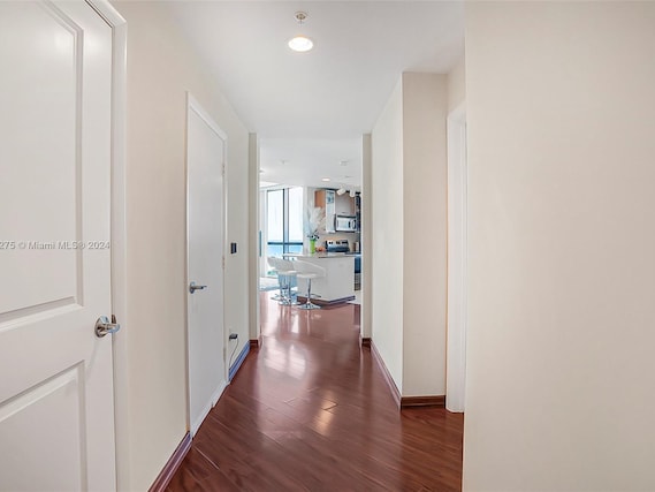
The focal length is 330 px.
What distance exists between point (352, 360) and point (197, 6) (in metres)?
3.17

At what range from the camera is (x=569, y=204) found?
79cm

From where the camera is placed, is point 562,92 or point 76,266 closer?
point 562,92

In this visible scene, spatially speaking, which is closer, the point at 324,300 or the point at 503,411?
the point at 503,411

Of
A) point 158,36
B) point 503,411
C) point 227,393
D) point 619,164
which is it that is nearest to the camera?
point 619,164

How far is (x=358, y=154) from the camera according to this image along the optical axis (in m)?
5.39

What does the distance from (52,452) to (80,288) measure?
487 mm

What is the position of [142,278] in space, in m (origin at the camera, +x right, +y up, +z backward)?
(-0.82, -0.14, -1.49)

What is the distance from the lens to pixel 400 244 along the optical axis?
2.60 m

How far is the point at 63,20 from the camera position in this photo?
3.39 feet

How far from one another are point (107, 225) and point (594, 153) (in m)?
1.53

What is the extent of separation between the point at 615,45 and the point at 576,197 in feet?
1.03

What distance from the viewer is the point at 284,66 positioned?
233cm

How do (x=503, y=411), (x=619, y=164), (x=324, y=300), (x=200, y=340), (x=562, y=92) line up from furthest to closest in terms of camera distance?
(x=324, y=300), (x=200, y=340), (x=503, y=411), (x=562, y=92), (x=619, y=164)

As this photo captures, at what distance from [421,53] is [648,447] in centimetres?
225

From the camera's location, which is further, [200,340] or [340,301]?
[340,301]

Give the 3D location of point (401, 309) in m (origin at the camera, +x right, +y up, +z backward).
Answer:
(0.57, -0.49, -2.55)

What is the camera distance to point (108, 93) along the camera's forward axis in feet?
4.14

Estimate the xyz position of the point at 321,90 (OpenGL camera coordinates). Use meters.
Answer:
(-0.05, 1.27, -2.72)

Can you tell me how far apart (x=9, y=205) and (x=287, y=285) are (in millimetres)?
6285

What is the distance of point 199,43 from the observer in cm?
203

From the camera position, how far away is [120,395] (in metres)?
1.33

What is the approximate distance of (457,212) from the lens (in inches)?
95.2
